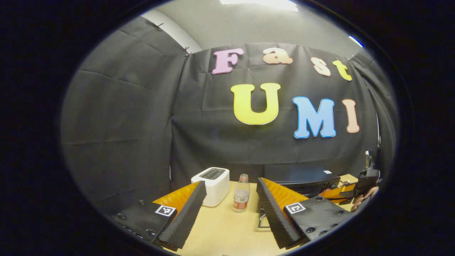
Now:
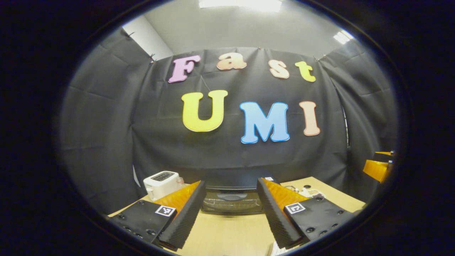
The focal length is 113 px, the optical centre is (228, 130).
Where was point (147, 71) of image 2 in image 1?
[184, 63]
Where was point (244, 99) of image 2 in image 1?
[295, 94]
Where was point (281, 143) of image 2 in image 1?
[328, 139]
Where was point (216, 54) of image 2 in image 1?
[257, 48]
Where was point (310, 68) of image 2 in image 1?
[345, 67]
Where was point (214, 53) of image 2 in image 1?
[255, 47]
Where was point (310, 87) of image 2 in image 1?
[348, 85]
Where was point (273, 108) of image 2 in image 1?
[322, 104]
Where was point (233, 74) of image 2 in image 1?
[281, 69]
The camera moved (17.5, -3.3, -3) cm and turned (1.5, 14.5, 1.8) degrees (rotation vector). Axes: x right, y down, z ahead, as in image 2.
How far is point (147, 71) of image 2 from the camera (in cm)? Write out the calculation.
Match in image 1: (184, 63)
Lens distortion: too large to triangulate
Estimated depth ~ 83.6 cm
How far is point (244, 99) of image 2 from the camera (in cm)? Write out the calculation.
Match in image 1: (295, 94)
Lens distortion: too large to triangulate
Estimated depth ~ 83.0 cm
